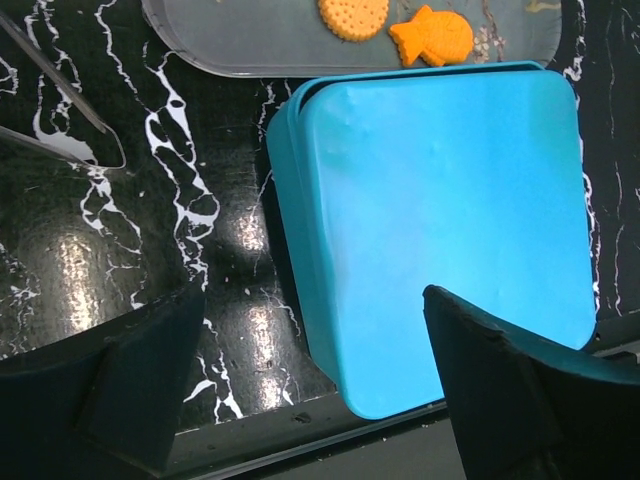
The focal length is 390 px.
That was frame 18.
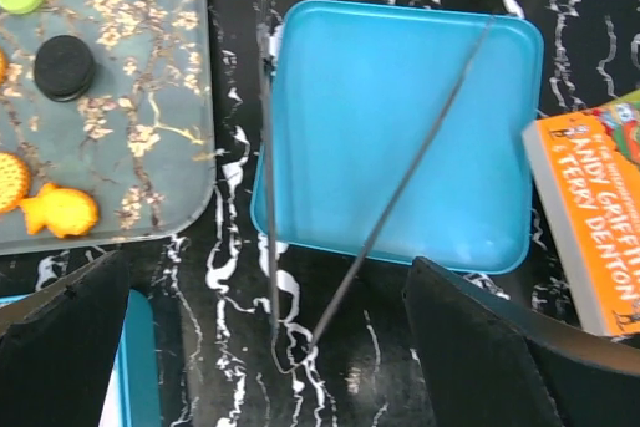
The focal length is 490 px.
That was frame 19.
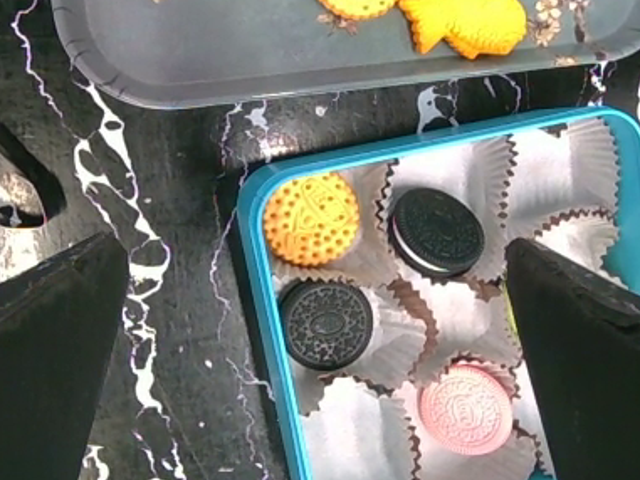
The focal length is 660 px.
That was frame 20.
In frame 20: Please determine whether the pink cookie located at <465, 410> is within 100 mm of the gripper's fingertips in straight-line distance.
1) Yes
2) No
2
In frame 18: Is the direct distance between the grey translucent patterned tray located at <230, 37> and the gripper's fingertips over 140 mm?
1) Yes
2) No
1
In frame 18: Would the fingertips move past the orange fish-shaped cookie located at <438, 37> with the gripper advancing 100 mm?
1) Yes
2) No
2
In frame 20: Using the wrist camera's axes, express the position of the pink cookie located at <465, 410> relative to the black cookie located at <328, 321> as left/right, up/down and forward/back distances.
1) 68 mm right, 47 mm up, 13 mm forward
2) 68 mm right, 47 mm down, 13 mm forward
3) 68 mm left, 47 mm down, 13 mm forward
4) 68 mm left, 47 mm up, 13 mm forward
2
